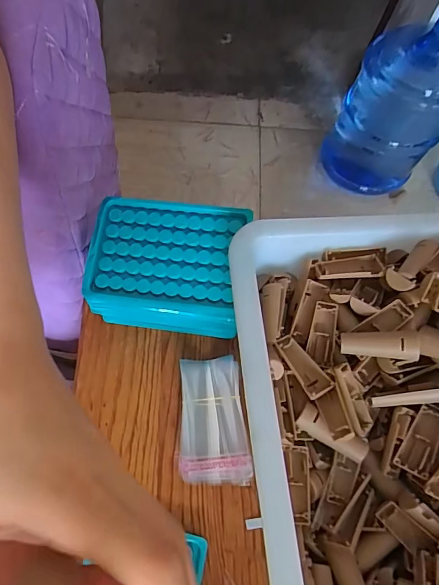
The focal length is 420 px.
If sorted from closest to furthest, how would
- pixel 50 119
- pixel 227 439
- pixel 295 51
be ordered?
pixel 50 119 < pixel 227 439 < pixel 295 51

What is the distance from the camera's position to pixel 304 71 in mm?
1260

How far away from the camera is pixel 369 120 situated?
3.642 feet

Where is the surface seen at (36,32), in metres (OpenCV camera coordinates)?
(-0.111, -0.156, 0.235)

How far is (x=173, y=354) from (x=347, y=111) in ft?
3.056

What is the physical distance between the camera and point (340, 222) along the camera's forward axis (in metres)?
0.343

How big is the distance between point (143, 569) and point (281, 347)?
0.703 ft

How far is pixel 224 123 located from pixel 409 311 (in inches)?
40.93

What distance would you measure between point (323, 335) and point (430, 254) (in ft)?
0.318

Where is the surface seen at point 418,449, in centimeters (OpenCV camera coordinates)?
(13.6, 11.1, 31.9)

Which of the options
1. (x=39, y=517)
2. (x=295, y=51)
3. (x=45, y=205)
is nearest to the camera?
(x=39, y=517)

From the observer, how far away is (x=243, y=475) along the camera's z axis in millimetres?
362

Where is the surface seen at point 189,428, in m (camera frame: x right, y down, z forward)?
(-0.029, 0.121, 0.369)

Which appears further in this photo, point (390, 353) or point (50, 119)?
point (390, 353)

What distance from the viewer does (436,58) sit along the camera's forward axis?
2.838 feet

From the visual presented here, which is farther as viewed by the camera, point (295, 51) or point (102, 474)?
point (295, 51)

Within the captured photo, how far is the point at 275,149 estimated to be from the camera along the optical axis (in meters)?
1.179

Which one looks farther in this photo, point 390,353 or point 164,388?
point 164,388

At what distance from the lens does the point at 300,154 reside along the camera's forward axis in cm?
119.4

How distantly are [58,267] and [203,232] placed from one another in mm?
131

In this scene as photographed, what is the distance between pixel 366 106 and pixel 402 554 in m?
1.027

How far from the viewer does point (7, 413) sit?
137 millimetres

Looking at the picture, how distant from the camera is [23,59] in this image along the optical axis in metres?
0.226
